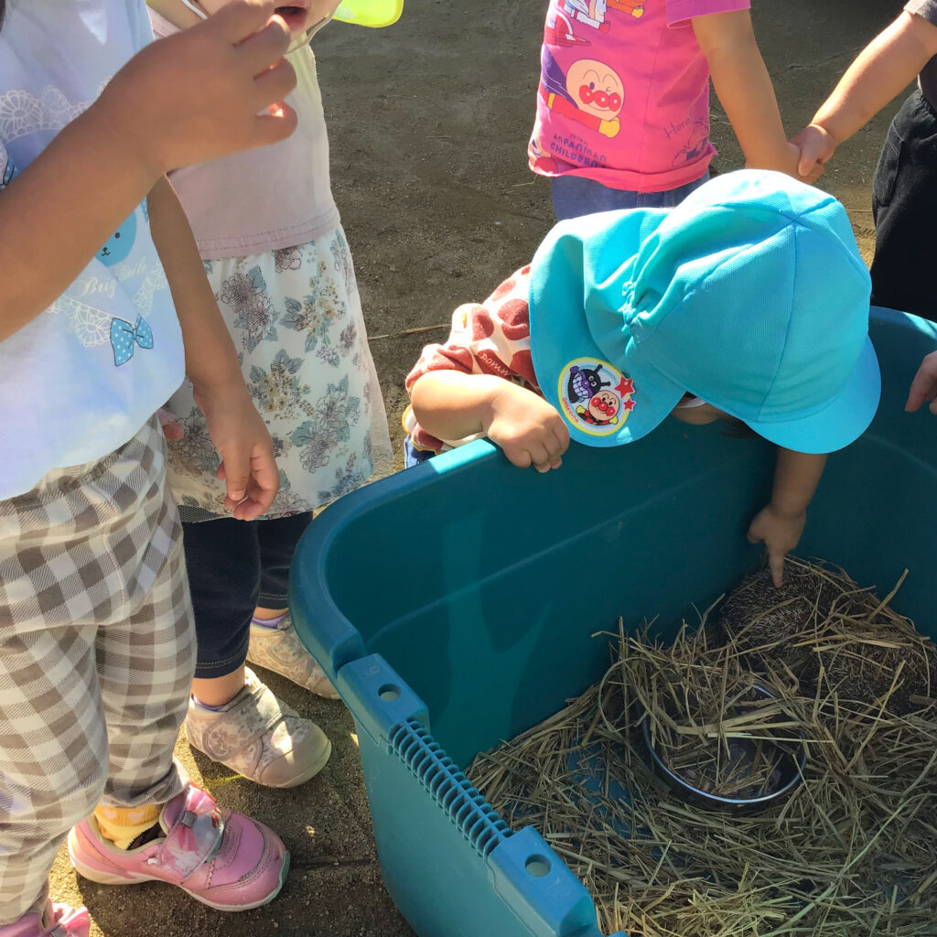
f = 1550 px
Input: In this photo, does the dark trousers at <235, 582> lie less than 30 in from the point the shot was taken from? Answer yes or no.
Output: no
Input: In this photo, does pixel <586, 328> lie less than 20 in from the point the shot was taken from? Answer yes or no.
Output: no
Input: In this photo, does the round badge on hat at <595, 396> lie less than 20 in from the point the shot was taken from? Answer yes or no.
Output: no
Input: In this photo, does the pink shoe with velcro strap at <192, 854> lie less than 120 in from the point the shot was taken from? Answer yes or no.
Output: yes
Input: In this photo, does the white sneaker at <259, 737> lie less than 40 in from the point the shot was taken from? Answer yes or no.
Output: no
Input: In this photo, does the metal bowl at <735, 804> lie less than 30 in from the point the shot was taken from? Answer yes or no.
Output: no
